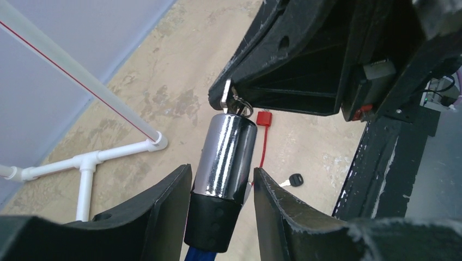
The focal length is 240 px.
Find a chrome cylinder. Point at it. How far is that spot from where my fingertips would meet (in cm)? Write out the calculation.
Where the fingertips would meet: at (221, 171), depth: about 14.8 cm
Chrome cylinder: at (223, 168), depth: about 10.6 cm
Forward = object depth - fingertip depth = 10.6 - 14.8 = -4.2 cm
Right of the fingertips: about 0.3 cm
Down from the fingertips: about -0.8 cm
Total distance = sqrt(forward^2 + right^2 + down^2) = sqrt((-4.2)^2 + 0.3^2 + (-0.8)^2) = 4.3 cm
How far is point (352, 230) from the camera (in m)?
0.04
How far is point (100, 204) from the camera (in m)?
0.55
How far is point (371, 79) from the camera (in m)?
0.09
